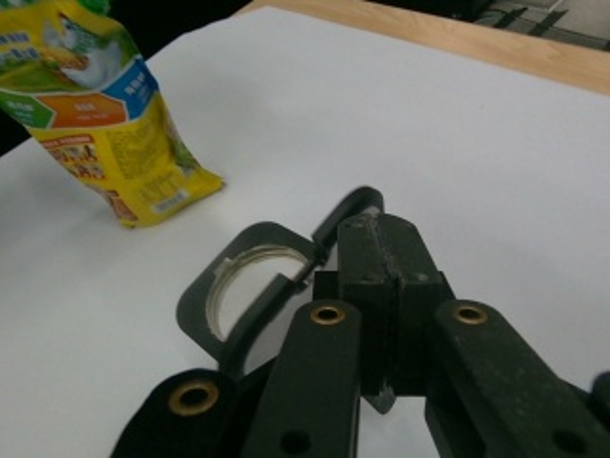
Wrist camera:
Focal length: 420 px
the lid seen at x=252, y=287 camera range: 0.217 meters
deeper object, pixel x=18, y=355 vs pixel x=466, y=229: pixel x=18, y=355
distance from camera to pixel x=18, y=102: 0.310 meters
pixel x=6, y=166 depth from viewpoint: 0.508 meters
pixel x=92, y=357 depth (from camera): 0.319 meters
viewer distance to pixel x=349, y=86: 0.420 meters
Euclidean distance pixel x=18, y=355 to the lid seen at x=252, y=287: 0.242 meters
